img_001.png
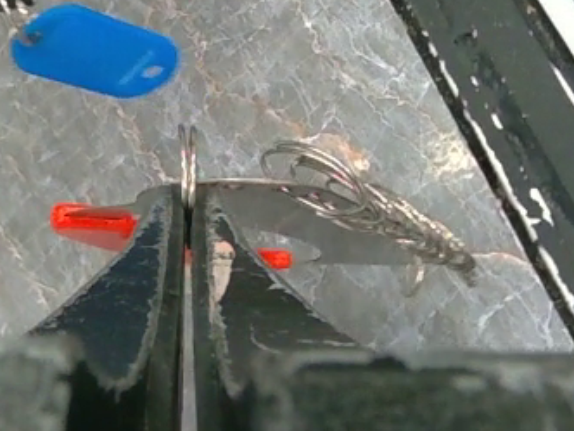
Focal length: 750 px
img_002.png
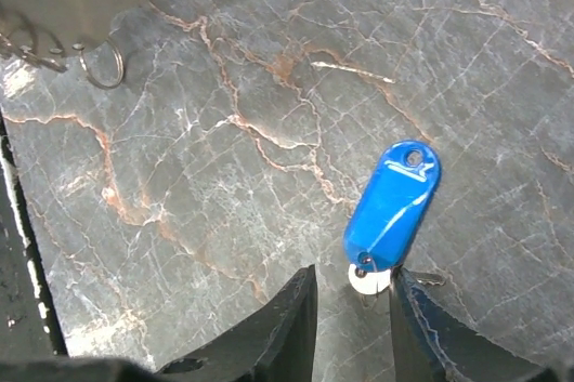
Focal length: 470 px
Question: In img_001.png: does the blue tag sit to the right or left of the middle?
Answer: left

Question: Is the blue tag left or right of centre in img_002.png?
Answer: right

